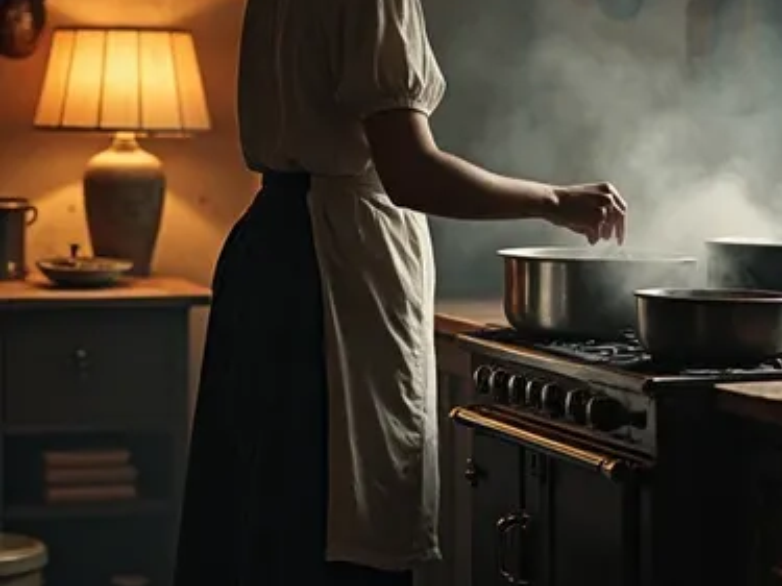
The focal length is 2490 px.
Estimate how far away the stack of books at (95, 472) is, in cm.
522.3
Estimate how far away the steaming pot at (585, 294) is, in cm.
374.0
